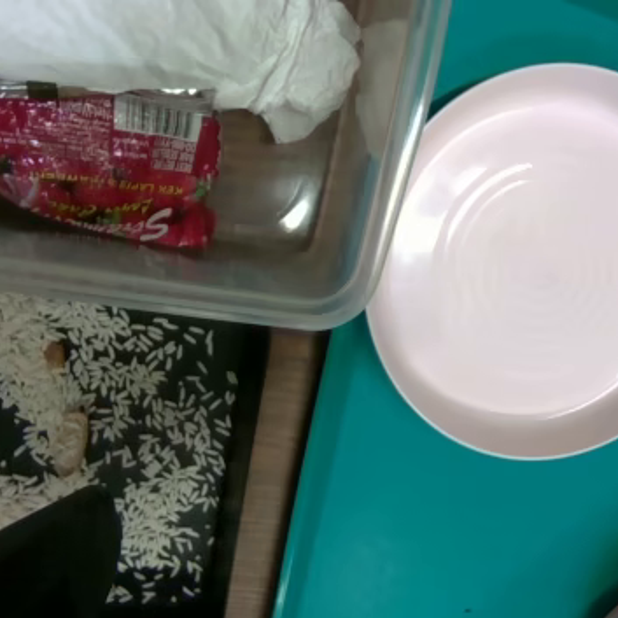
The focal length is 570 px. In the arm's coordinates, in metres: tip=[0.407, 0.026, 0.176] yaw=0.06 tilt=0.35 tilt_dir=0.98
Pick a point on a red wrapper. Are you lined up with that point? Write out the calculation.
Red wrapper: at (102, 160)
Where the gripper would land: (309, 321)
Error right in the picture ≈ -0.082 m
Error up in the picture ≈ 0.070 m
Picture right, in the arm's axes = (cos(yaw), sin(yaw)) = (cos(0.06), sin(0.06)) = (0.998, 0.060)
Picture up, in the arm's axes = (-sin(yaw), cos(yaw)) = (-0.060, 0.998)
Move = error right × picture right + error up × picture up = -0.082 × (0.998, 0.060) + 0.070 × (-0.060, 0.998) = (-0.086, 0.065) m
Goal = tip + move = (0.407, 0.026) + (-0.086, 0.065) = (0.321, 0.091) m
Length of the move = √((-0.086)² + 0.065²) = 0.108 m
Lined up (within 0.02 m)? 0.108 ≥ 0.02, so no
